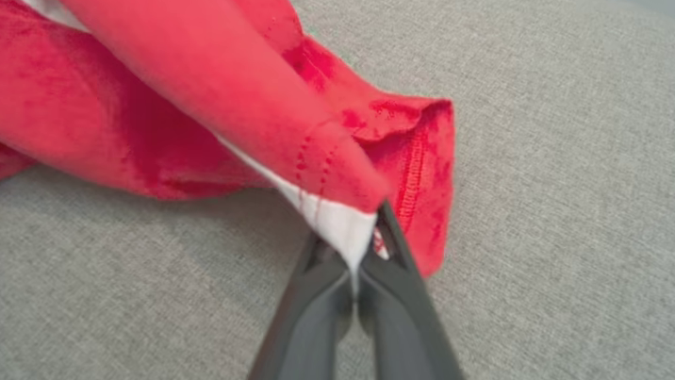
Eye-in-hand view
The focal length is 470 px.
Seen from the camera, point (257, 246) lies at a depth of 15.9 cm.
Measured from the camera, the closer of point (651, 184) and point (653, 288) is point (653, 288).
Point (124, 267) sits 15.3 cm from the camera.
Point (232, 373) sits 13.6 cm from the camera.
